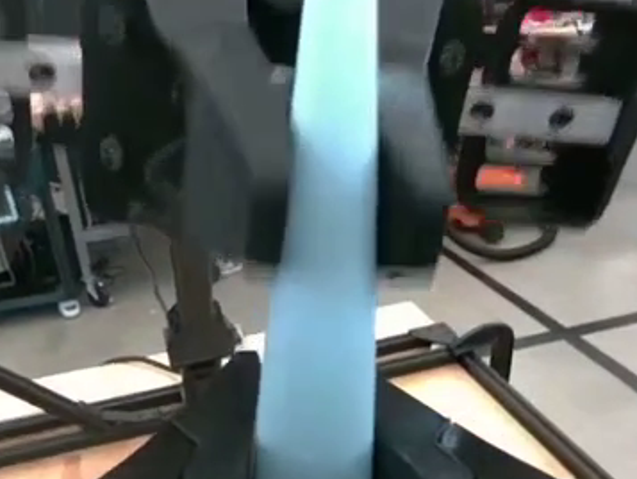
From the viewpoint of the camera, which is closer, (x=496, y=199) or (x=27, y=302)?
(x=496, y=199)

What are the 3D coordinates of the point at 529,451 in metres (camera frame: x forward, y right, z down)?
(0.694, 0.240, 0.245)

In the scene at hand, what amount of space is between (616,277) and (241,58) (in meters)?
3.204

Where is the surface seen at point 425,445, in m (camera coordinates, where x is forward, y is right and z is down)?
(0.070, 0.012, 0.025)

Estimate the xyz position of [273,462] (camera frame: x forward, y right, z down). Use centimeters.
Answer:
(6.8, -0.5, 2.7)

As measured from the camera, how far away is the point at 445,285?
2954 millimetres

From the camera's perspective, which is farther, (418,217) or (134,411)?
(134,411)

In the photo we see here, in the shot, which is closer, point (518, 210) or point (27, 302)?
point (518, 210)

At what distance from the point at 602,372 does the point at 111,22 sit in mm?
2460

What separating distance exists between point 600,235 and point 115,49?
3.657 meters

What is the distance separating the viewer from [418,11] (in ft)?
0.381

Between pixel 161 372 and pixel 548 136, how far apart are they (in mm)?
773

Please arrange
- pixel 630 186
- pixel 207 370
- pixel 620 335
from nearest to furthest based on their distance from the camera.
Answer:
pixel 207 370 → pixel 620 335 → pixel 630 186

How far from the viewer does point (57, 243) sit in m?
2.630

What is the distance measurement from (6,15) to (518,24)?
0.395 ft

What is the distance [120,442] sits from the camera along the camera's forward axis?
0.707 metres

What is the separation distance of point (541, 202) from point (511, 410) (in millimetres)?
649

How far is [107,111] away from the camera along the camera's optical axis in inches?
4.46

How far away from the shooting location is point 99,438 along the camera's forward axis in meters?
0.699

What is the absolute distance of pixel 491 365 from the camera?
2.839ft

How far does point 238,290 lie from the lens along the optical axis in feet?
9.869

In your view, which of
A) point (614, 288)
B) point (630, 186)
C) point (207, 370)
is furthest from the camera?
point (630, 186)

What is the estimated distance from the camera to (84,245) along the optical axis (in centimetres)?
271.2
